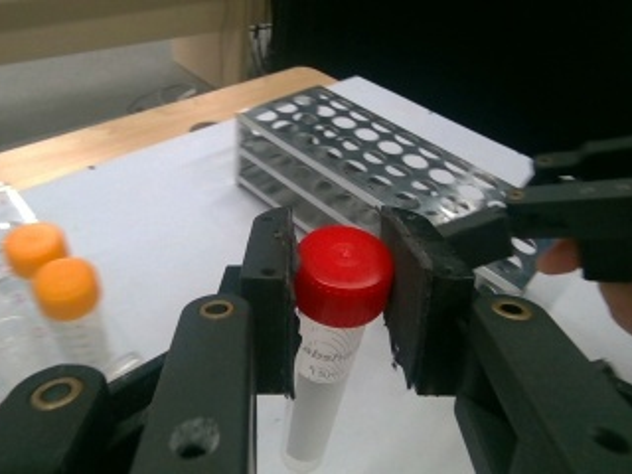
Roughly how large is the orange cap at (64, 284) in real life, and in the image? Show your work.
True size ≈ 2.2 cm
Edge pixels: (59, 259), (73, 318)
Size in the image = √((73 - 59)² + (318 - 259)²) = 61 px
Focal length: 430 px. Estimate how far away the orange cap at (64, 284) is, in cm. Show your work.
Depth = focal length × true size / size in the image = 430 × 2.2 / 61 = 15.5 cm
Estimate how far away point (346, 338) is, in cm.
10.4
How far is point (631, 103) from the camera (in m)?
0.818
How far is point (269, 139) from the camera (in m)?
0.334
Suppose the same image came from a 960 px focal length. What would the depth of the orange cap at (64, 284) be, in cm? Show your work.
Depth = focal length × true size / size in the image = 960 × 2.2 / 61 = 34.6 cm
